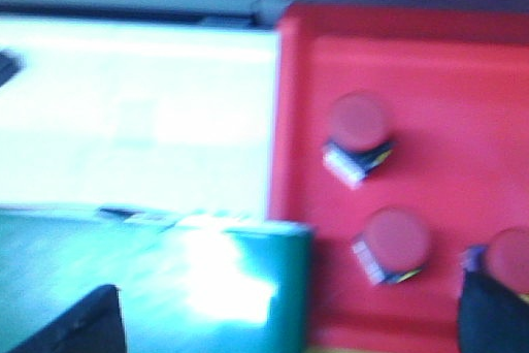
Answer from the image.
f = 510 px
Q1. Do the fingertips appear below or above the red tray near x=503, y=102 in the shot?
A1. In the shot, the fingertips are below the red tray near x=503, y=102.

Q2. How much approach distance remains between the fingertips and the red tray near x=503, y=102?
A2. The red tray is 279mm ahead.

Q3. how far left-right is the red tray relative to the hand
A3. About 156mm right.

